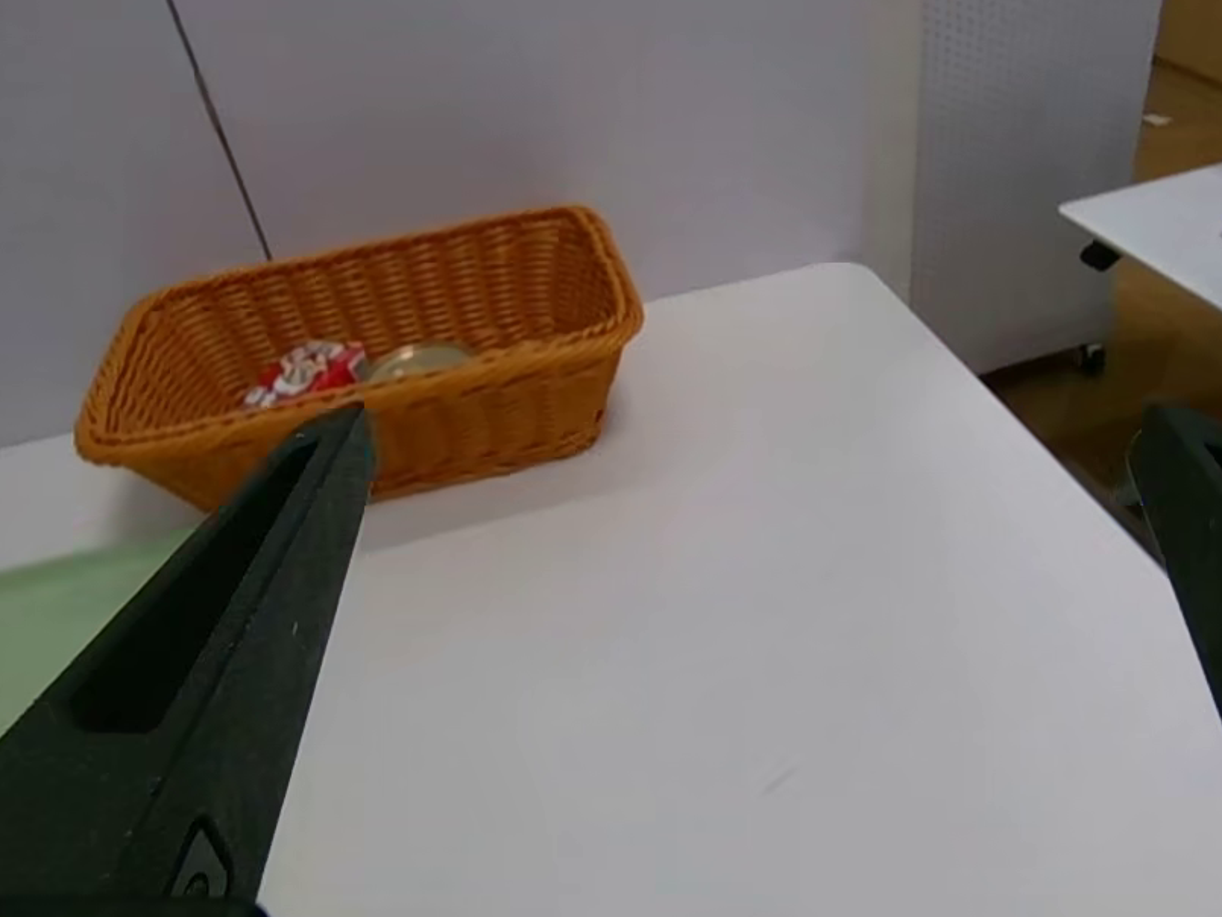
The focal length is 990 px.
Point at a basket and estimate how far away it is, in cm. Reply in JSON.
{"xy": [504, 284], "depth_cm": 65.1}
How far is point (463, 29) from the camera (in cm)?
58.5
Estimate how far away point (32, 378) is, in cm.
63.8
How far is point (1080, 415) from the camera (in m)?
1.777
